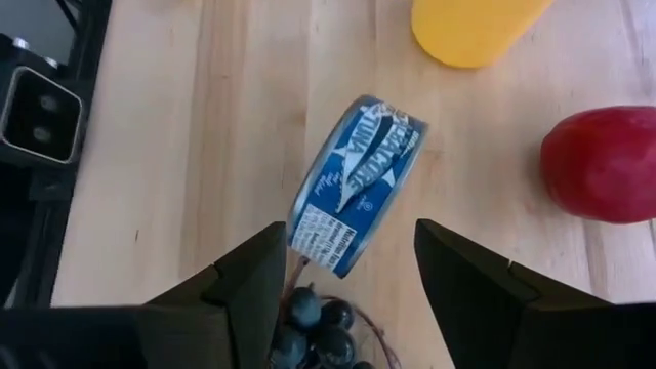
How long does the blue tuna can at x=354, y=187 measure from end to end?
Somewhere around 0.074 meters.
The blue tuna can at x=354, y=187 — how wide is it in reality?
Around 0.032 meters across.
How far into the scene is the blue tuna can at x=354, y=187, counting from the camera?
Close to 0.126 meters.
